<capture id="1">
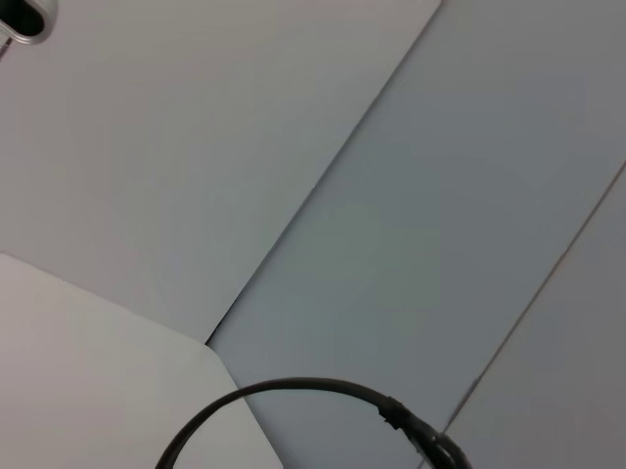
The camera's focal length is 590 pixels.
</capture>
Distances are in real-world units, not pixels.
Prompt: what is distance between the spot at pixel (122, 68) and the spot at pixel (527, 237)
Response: Close to 47.8cm.

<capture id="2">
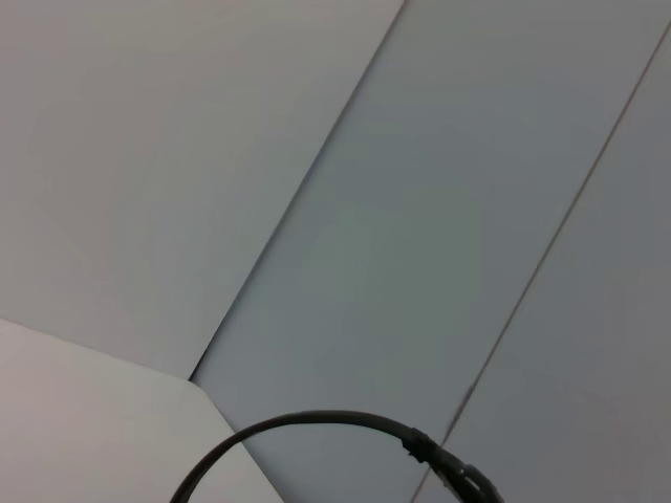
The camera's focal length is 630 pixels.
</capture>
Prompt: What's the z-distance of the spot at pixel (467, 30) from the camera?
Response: It's 74.3cm away.

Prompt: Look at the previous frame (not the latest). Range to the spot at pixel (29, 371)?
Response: Roughly 49.1cm.

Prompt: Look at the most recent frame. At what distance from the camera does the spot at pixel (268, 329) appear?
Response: The camera is 79.2cm from the spot at pixel (268, 329).

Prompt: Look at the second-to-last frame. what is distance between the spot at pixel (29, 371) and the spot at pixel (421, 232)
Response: I get 41.3cm.

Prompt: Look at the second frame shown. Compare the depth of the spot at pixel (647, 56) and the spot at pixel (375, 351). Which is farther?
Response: The spot at pixel (375, 351) is more distant.

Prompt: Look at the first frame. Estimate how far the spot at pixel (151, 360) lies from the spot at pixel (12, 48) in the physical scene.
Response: Looks like 36.6cm.

